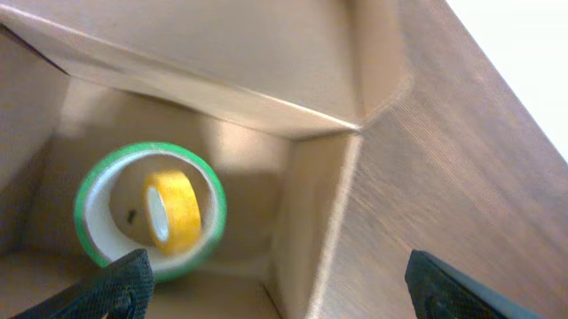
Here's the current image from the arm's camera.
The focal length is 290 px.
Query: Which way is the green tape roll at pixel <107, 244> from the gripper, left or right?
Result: Hmm, left.
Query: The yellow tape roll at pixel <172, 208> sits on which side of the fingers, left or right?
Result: Going by the photo, left.
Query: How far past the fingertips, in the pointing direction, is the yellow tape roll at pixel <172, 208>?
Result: 96 mm ahead.
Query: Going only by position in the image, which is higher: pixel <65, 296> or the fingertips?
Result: In the image, the fingertips appear higher than pixel <65, 296>.
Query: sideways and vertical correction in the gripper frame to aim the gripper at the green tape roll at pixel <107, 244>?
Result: To center the green tape roll at pixel <107, 244> on the tool axis, the gripper moves 117 mm left and 61 mm down.
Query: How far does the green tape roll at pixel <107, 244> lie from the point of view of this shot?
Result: Estimated at 193 mm.
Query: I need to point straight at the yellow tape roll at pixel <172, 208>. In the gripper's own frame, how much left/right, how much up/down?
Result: It's 77 mm left and 44 mm down in the gripper's frame.
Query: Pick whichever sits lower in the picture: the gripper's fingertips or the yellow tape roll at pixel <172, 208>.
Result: In the picture, the gripper's fingertips appear lower than the yellow tape roll at pixel <172, 208>.
